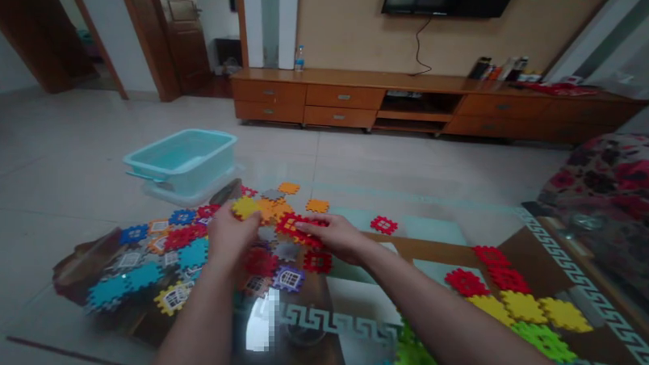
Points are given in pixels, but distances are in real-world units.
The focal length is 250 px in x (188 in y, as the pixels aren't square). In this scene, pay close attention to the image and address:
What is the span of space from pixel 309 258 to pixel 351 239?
157mm

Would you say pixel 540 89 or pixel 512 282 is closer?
pixel 512 282

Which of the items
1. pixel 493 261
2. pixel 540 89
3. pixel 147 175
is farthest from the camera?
pixel 540 89

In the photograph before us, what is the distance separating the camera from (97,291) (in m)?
0.393

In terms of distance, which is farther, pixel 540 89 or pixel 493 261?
pixel 540 89

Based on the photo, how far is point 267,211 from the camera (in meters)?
0.581

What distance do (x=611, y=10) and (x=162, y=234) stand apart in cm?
258.4

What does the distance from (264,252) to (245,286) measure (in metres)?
0.084

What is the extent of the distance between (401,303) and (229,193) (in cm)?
61.5

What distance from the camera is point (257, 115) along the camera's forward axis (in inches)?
74.20

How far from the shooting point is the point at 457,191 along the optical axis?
1.669 m

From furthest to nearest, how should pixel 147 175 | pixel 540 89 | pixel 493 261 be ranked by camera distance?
pixel 540 89 → pixel 493 261 → pixel 147 175

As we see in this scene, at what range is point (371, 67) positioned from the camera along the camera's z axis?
1.838 metres

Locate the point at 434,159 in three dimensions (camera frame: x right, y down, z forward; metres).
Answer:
(0.732, -0.216, 1.818)

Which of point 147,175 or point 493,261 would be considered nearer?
point 147,175

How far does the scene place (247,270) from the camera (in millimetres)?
452

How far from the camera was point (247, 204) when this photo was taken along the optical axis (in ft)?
1.460

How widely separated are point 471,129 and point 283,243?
1781mm

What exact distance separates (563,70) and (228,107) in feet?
9.245

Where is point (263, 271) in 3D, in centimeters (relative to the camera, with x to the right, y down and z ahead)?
(-11.4, 21.1, 46.1)

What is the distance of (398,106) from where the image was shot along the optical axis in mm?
1940

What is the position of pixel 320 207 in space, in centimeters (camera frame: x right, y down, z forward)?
(-1.6, 7.8, 63.1)

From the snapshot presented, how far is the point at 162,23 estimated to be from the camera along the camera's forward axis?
1743 mm
